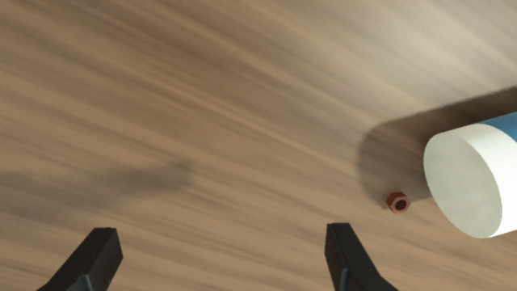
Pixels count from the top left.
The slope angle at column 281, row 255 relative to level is 0 degrees.
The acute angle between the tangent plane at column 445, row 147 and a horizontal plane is 90 degrees.
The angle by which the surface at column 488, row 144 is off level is 66 degrees.
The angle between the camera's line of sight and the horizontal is 68 degrees.
